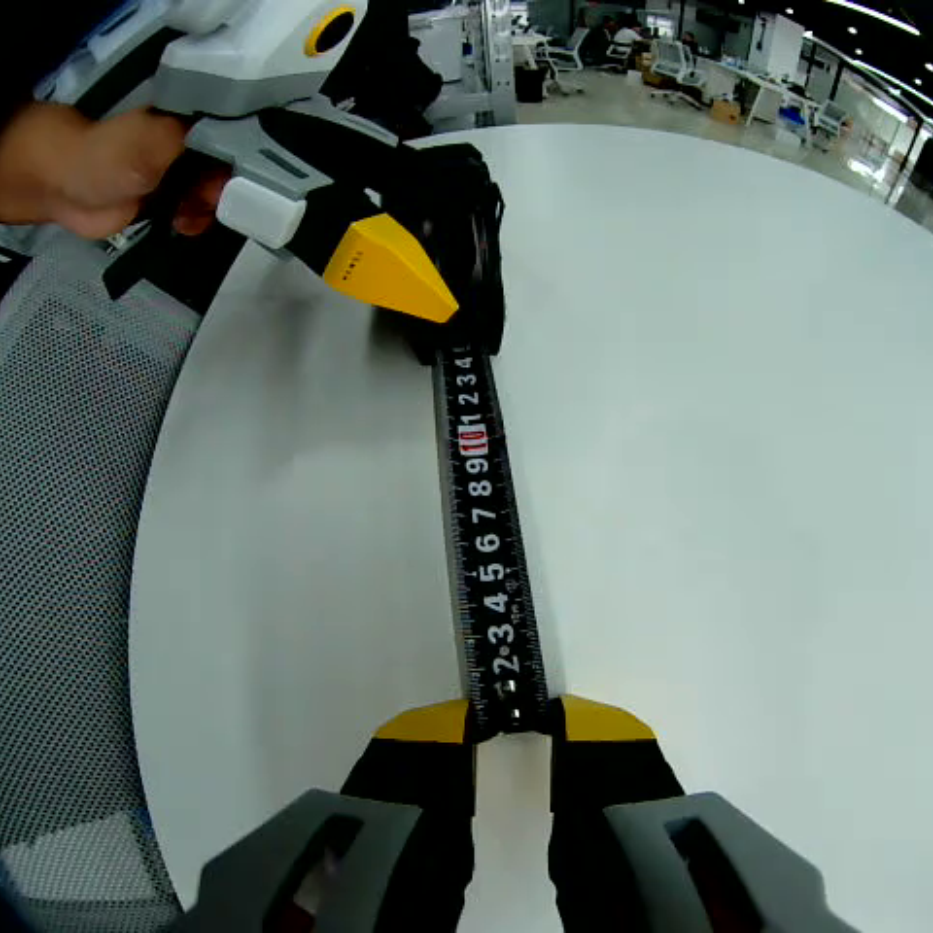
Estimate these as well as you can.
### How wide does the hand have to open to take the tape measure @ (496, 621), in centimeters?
It measures about 2.2cm.

